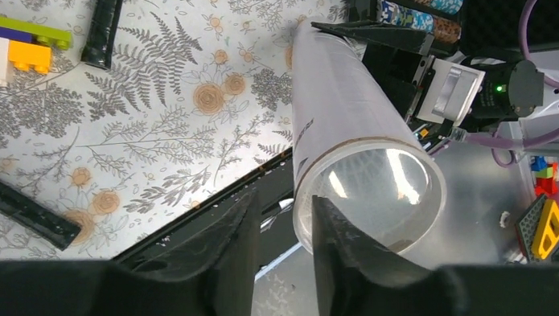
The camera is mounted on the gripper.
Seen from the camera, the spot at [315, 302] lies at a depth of 54.7 cm.
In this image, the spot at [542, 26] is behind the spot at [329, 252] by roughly 41.3 cm.
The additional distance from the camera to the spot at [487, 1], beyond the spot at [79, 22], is 18.1 cm.
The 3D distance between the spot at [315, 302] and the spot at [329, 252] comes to 49.4 cm.
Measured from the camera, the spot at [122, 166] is 40.9 cm away.
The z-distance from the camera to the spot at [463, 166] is 69.8 cm.
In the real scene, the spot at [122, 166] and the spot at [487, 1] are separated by 61.7 cm, point to point.
